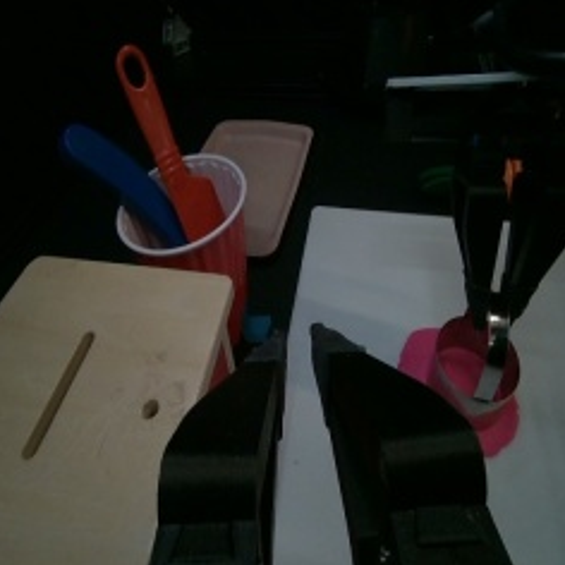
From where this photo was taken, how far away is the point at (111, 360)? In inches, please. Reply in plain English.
Roughly 7.8 inches.

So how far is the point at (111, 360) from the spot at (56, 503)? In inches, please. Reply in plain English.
Looks like 2.2 inches.

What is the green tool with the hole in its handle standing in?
It's orange-red, and it's in a cup.

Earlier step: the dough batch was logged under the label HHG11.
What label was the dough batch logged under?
The dough batch was logged under the label HHG11.

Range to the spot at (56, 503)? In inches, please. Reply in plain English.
I'd estimate 6.3 inches.

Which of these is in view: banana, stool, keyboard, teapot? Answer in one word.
Stool

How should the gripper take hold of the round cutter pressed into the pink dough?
Grip it gently by its upper rim and lift it straight up so the dough isn't torn.

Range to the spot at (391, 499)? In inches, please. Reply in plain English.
Around 2.8 inches.

